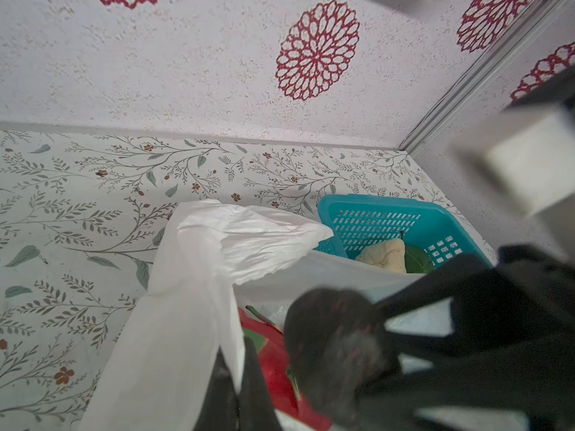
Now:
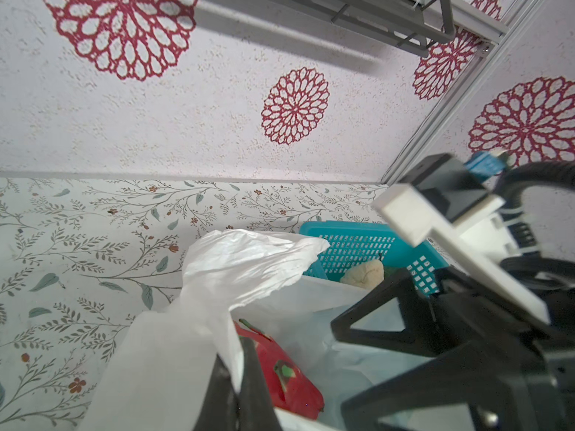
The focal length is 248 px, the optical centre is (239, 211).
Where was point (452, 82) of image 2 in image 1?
[504, 30]
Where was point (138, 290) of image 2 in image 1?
[132, 266]
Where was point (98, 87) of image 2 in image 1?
[76, 14]
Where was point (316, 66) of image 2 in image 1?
[349, 0]
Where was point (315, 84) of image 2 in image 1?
[344, 24]
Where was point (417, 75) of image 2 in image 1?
[465, 19]
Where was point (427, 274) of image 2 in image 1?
[452, 256]
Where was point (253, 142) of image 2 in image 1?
[264, 96]
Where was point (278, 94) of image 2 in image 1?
[298, 35]
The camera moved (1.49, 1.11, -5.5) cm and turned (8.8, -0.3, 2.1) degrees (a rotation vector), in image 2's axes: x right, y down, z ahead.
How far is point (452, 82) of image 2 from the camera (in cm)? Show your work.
In image 1: (504, 30)
Lens distortion: small, but non-square pixels can throw off triangulation
Depth by eye ≈ 66.9 cm
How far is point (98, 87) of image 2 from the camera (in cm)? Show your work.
In image 1: (76, 14)
Lens distortion: small, but non-square pixels can throw off triangulation
Depth by eye ≈ 42.1 cm
